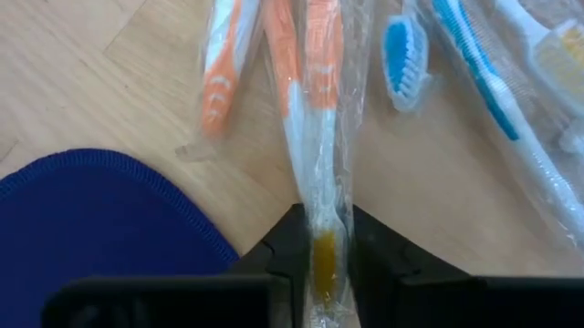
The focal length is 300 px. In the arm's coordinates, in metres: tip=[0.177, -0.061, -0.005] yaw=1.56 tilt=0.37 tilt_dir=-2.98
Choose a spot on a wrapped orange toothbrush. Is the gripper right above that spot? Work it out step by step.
Wrapped orange toothbrush: pixel (317, 141)
Where the gripper would land: (321, 215)
Gap right in the image ≈ -0.002 m
Gap up in the image ≈ 0.026 m
Image right, in the arm's axes = (cos(yaw), sin(yaw)) = (cos(1.56), sin(1.56)) = (0.011, 1.000)
Image up, in the arm's axes = (-sin(yaw), cos(yaw)) = (-1.000, 0.011)
Move = gap right × image right + gap up × image up = -0.002 × (0.011, 1.000) + 0.026 × (-1.000, 0.011) = (-0.026, -0.002) m
New position = tip + move = (0.177, -0.061) + (-0.026, -0.002) = (0.151, -0.063) m
Distance to move = √((-0.026)² + (-0.002)²) = 0.026 m
Lined up (within 0.02 m)? 0.026 ≥ 0.02, so no
